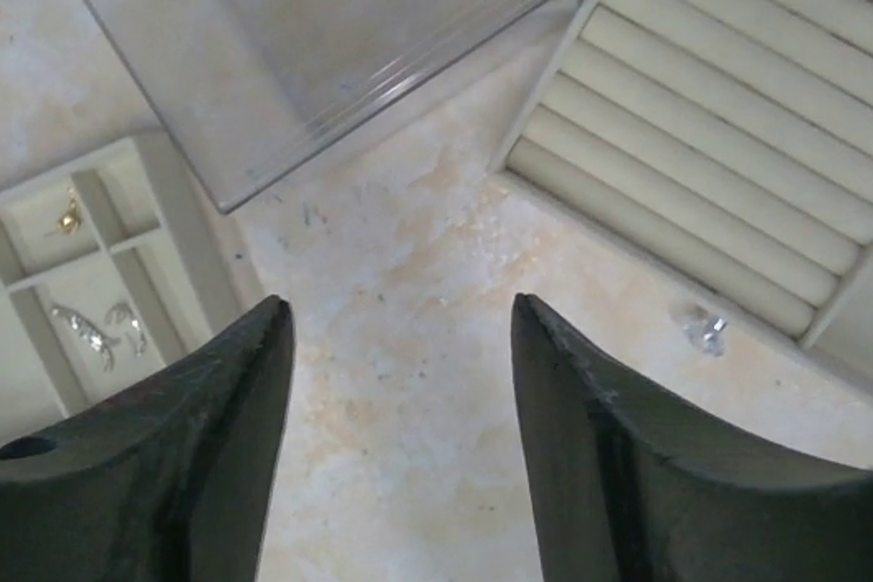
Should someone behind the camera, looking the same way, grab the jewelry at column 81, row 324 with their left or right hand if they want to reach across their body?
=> right
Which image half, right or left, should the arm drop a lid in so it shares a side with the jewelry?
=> left
